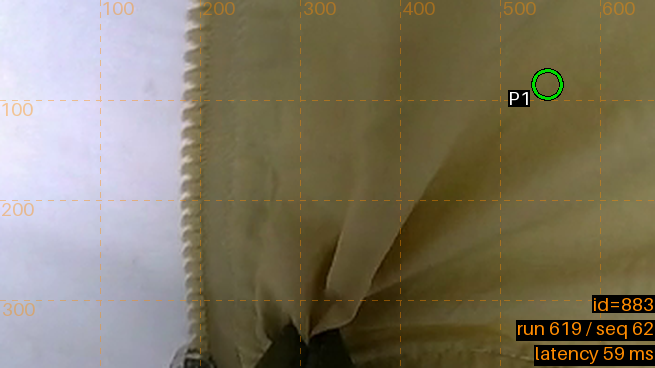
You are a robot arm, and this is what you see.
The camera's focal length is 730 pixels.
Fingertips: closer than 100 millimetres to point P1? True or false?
True.
